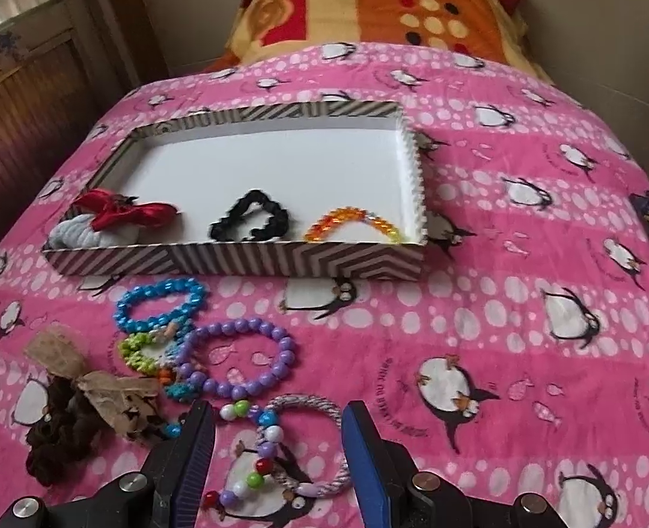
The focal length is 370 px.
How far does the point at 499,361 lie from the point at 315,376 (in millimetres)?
117

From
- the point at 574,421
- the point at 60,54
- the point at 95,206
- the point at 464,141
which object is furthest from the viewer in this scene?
the point at 60,54

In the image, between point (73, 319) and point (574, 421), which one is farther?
point (73, 319)

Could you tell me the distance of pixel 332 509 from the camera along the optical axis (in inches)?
6.26

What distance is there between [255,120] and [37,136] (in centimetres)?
46.0

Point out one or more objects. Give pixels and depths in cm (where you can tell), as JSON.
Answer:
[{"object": "orange bead bracelet", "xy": [353, 222]}, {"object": "brown bow", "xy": [89, 378], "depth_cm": 18.4}, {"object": "silver woven bracelet", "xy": [317, 450]}, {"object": "brown scrunchie", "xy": [59, 432], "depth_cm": 17.3}, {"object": "black scrunchie", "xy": [251, 219], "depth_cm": 31.1}, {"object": "striped shallow box", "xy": [239, 259], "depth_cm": 25.4}]

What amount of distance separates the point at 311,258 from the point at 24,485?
0.859ft

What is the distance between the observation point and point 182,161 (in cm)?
39.6

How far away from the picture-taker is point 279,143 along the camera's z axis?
396mm

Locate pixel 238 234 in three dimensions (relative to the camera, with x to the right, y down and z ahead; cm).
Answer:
(-7.0, -2.5, 30.0)

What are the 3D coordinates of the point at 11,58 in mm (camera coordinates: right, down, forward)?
(-507, -390, 393)

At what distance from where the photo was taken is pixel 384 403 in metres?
0.198

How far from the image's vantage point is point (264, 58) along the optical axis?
556 millimetres

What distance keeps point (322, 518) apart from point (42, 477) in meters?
0.176

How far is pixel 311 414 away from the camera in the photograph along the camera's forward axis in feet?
0.644

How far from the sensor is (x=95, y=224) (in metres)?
0.267

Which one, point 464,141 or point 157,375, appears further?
point 464,141

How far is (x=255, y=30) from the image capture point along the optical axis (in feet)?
1.864
